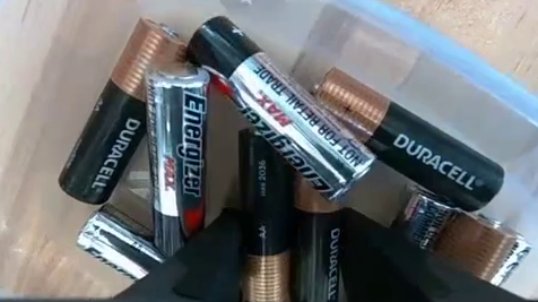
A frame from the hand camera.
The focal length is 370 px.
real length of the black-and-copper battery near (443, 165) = 5.0 cm
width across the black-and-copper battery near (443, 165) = 1.3 cm
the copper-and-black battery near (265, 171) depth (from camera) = 8.7 cm
